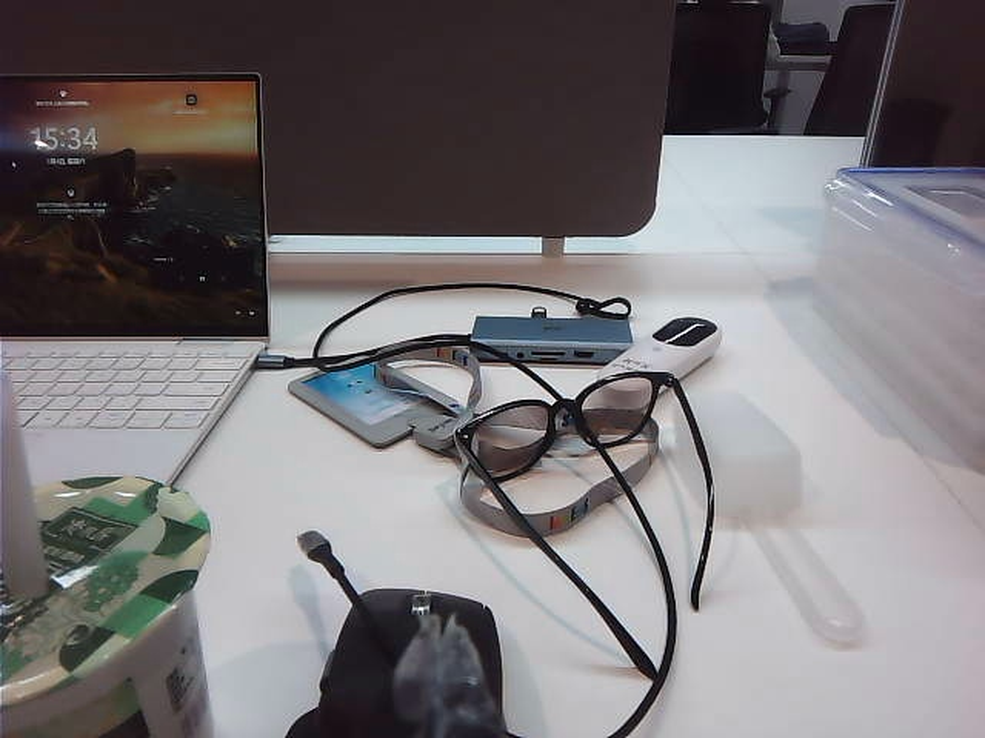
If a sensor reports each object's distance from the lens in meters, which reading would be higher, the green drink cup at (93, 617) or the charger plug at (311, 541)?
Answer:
the charger plug
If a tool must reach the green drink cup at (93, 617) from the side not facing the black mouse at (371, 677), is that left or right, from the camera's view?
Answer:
left
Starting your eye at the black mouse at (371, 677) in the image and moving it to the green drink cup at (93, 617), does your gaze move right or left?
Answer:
left
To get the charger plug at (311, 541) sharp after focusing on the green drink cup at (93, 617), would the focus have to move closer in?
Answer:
no
